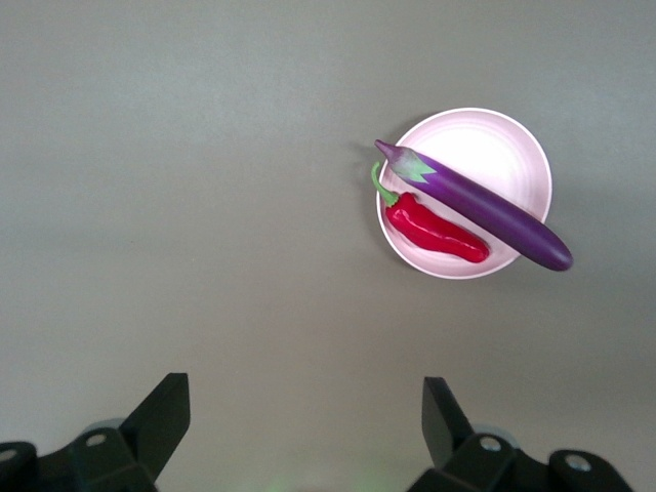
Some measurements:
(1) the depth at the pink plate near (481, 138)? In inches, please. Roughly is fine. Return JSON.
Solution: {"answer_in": 18}
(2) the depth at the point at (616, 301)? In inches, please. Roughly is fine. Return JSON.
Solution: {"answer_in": 20}
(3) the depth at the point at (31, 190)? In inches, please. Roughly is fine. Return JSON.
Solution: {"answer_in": 21}
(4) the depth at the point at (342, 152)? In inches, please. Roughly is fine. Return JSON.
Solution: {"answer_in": 19}
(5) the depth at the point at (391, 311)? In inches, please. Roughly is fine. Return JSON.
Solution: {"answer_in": 21}
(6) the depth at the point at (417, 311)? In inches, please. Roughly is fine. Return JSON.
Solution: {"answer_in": 21}
